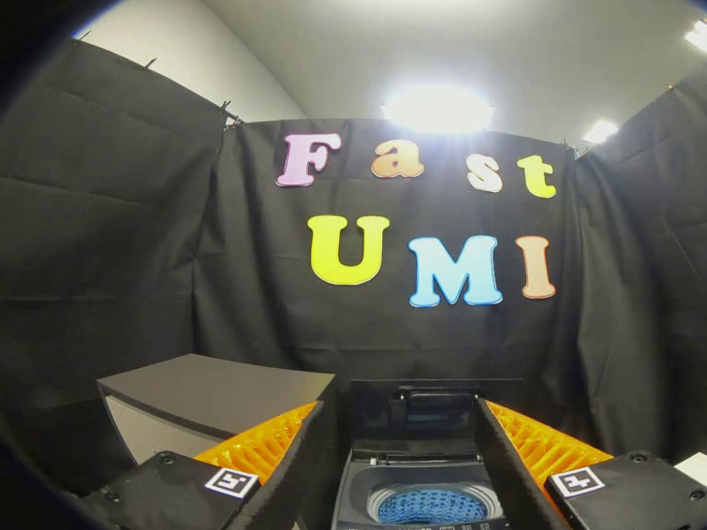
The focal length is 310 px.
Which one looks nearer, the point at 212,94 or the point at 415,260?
the point at 415,260

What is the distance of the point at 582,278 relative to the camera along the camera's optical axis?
3.227 feet

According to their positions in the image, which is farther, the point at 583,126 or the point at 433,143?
the point at 583,126

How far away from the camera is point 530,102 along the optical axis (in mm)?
2367

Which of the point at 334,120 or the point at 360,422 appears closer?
the point at 360,422

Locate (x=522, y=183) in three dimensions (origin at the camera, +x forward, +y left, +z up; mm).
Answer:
(1221, -757, 455)

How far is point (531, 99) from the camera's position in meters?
2.322

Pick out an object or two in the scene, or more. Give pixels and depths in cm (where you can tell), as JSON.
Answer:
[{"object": "dark grey top-loading washing machine", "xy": [419, 525]}, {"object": "grey box-like cabinet", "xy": [213, 399], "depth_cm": 40.3}]

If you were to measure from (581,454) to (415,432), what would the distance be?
57.4cm

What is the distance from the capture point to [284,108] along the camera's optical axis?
2556 millimetres

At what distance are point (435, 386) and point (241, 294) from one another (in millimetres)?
897

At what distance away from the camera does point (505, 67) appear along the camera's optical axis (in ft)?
6.523

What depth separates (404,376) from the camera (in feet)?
3.515

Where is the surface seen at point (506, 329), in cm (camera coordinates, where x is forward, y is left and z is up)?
(107.1, -59.3, -28.7)

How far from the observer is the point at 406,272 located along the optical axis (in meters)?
1.179

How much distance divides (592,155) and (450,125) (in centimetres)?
75.5

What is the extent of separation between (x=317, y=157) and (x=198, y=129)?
2.038ft

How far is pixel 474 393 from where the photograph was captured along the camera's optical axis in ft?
1.711
